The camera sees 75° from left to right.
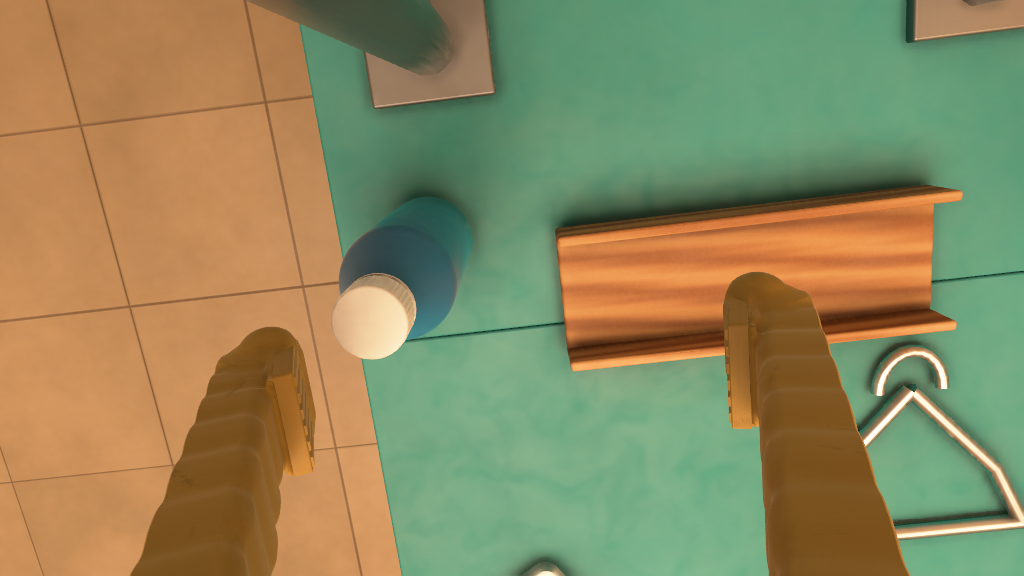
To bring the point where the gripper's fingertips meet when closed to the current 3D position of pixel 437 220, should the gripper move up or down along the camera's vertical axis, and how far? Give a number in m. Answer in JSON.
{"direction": "up", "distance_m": 0.056}

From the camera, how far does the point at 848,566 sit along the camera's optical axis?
3.61 inches

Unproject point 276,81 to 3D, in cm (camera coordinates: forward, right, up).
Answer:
(110.9, -39.1, 34.3)

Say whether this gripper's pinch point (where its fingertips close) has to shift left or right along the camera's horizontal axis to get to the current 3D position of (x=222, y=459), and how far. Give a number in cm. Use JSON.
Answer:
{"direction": "left", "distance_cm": 6.4}

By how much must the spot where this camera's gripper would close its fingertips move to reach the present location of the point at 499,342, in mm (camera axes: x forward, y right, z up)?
(185, -9, -11)

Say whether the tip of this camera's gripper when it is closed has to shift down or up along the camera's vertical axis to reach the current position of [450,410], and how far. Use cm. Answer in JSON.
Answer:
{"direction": "down", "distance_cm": 5.6}

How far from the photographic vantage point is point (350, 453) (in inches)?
50.28

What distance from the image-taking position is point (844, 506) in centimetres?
10.4

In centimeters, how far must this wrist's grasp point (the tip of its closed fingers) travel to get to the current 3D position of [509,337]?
18.5

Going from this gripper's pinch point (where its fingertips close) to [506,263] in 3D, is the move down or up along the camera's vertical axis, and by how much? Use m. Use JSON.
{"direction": "up", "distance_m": 0.038}

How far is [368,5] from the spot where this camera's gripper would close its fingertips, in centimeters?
11.9

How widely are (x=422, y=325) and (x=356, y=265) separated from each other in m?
0.04

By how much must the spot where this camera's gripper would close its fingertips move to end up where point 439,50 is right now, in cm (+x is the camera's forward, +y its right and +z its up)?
(7.9, -3.5, 13.4)

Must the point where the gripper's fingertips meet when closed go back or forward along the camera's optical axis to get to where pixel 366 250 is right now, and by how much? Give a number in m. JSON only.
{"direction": "forward", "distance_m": 0.044}

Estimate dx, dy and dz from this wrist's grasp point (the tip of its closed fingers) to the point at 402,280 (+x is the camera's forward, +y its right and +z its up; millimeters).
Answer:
(30, -44, 26)

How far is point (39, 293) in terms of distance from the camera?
1203 mm

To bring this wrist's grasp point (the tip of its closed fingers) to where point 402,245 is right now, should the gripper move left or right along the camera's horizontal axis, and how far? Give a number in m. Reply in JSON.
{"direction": "left", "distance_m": 0.046}

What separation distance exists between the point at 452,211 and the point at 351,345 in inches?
5.87

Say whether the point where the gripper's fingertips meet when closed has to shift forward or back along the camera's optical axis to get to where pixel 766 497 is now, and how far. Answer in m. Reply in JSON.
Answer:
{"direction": "back", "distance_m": 0.110}

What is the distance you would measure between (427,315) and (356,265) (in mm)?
36
